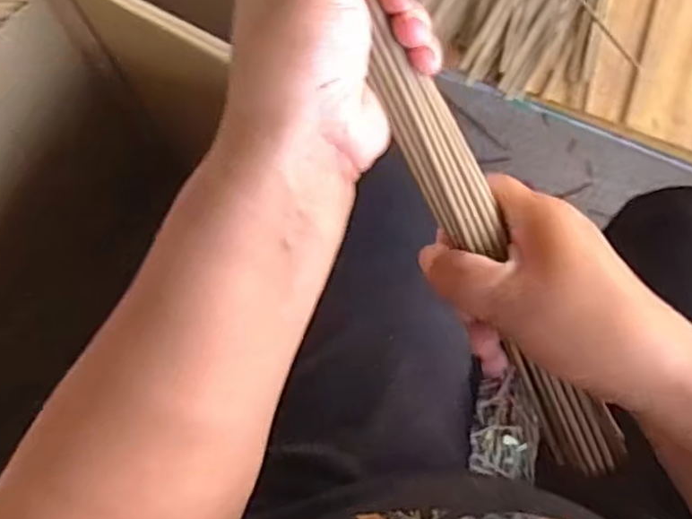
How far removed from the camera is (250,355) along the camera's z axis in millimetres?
256

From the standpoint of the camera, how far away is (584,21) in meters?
0.462

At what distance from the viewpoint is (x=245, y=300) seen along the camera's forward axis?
0.247 metres

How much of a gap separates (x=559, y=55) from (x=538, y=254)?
25.9 cm

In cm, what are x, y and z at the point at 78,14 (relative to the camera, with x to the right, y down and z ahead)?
(-23.5, -21.9, 60.4)

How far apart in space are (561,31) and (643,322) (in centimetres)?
28.4

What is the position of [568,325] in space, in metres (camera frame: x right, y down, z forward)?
(0.084, 0.024, 0.247)

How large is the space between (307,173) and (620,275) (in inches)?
5.12

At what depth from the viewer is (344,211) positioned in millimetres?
263

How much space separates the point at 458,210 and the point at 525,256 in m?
0.033

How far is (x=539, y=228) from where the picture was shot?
0.261 meters

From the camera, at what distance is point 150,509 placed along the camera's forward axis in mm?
252

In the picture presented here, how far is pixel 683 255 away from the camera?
415 millimetres

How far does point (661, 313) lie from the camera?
0.256m

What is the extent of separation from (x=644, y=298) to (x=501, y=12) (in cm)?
28.4

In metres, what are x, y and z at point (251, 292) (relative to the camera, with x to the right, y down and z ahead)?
(-0.033, 0.011, 0.247)

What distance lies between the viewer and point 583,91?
0.453 metres
